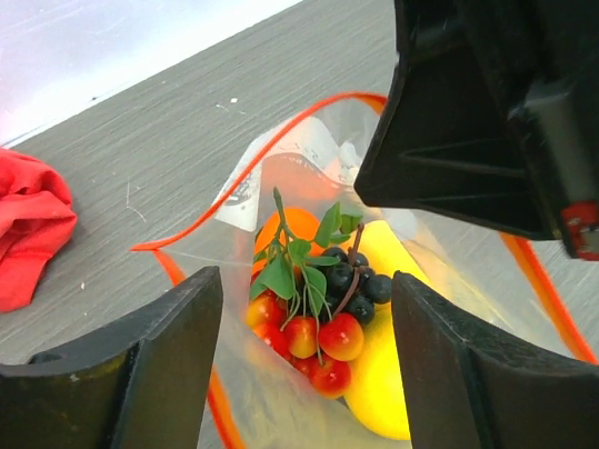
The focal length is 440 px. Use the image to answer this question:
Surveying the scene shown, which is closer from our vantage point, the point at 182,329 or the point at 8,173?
the point at 182,329

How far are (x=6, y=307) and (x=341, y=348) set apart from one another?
11.78 inches

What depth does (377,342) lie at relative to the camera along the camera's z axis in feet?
0.821

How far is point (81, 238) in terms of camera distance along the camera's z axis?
1.362 feet

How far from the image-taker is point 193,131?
1.598 feet

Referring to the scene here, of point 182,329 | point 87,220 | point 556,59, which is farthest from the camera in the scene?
point 87,220

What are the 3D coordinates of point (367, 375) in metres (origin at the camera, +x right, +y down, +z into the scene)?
(0.039, 0.086, 0.245)

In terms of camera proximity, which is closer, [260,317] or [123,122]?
[260,317]

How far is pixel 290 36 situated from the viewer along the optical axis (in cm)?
57.9

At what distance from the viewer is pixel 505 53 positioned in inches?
3.43

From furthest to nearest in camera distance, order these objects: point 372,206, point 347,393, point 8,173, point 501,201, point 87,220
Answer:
point 87,220 → point 8,173 → point 347,393 → point 372,206 → point 501,201

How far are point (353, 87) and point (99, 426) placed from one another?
1.653ft

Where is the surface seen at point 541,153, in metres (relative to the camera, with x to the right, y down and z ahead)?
(0.052, -0.015, 0.092)

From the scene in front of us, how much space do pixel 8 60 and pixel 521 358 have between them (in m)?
0.548

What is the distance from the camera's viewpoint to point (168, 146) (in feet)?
1.564

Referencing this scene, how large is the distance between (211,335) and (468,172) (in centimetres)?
9.5

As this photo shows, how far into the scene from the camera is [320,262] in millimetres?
259

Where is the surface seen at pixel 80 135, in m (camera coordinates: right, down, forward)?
(-0.244, -0.100, 0.491)

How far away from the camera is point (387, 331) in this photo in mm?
252

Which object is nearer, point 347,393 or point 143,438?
point 143,438

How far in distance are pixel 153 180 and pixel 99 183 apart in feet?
0.185

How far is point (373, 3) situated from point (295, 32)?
130 mm

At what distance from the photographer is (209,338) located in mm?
130
